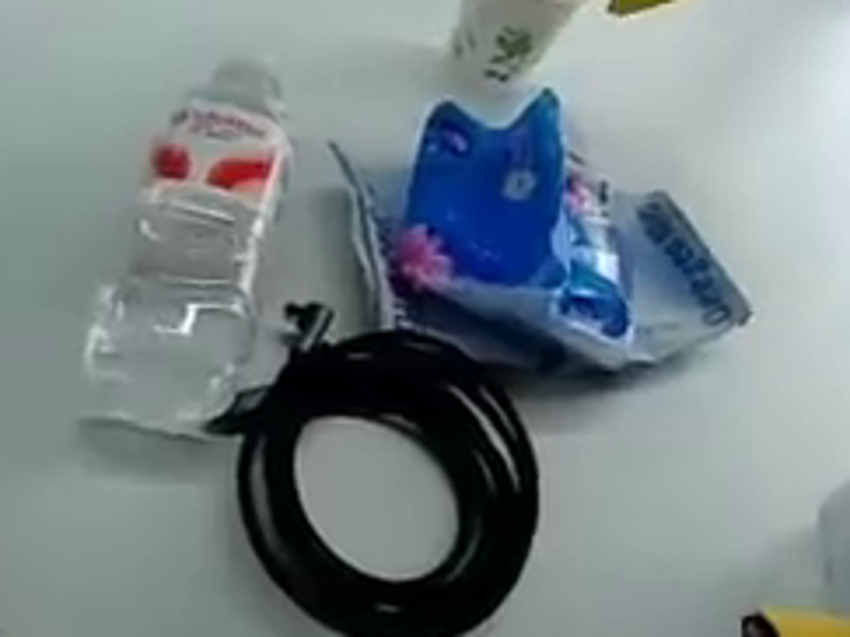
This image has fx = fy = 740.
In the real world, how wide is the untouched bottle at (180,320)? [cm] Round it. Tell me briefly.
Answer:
4 cm wide.
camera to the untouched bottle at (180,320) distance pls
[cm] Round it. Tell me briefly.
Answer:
Somewhere near 24 cm.
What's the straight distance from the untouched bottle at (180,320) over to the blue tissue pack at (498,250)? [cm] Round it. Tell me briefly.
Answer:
I'd say 14 cm.
